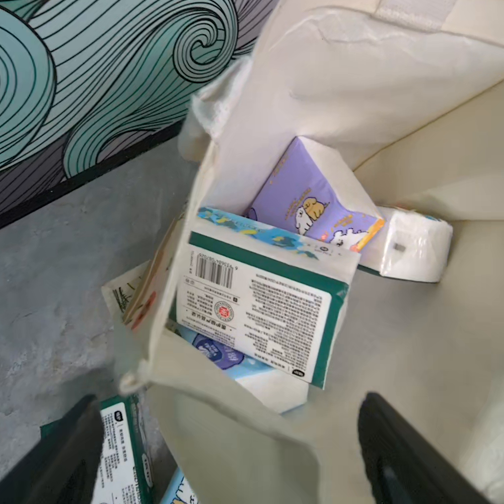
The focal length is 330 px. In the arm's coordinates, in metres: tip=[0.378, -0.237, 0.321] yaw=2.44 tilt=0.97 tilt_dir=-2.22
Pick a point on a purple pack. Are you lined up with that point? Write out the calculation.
Purple pack: pixel (311, 199)
Going straight down, the gripper lands at: (253, 407)
Error right in the picture ≈ 0.045 m
Error up in the picture ≈ 0.108 m
Picture right, in the arm's axes = (cos(yaw), sin(yaw)) = (cos(2.44), sin(2.44)) = (-0.764, 0.645)
Picture up, in the arm's axes = (-sin(yaw), cos(yaw)) = (-0.645, -0.764)
Move = error right · picture right + error up · picture up = 0.045 · (-0.764, 0.645) + 0.108 · (-0.645, -0.764) = (-0.104, -0.053) m
Goal = tip + move = (0.378, -0.237) + (-0.104, -0.053) = (0.274, -0.290) m
Distance to move = √((-0.104)² + (-0.053)²) = 0.117 m
Lined up (within 0.02 m)? 0.117 ≥ 0.02, so no
